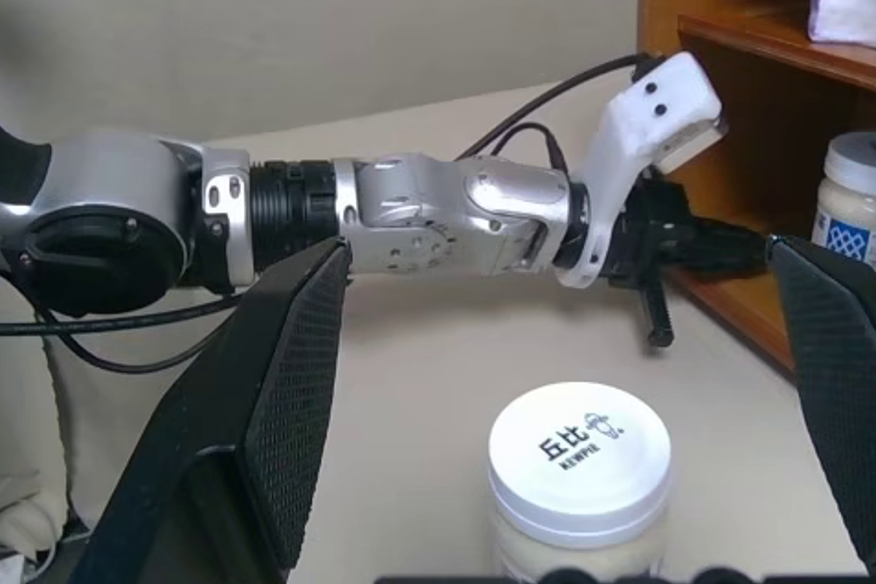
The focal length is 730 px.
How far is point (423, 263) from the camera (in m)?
0.36
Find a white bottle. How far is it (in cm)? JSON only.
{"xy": [577, 449], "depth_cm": 22.4}
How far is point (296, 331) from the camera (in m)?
0.08
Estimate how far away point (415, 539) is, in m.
0.31
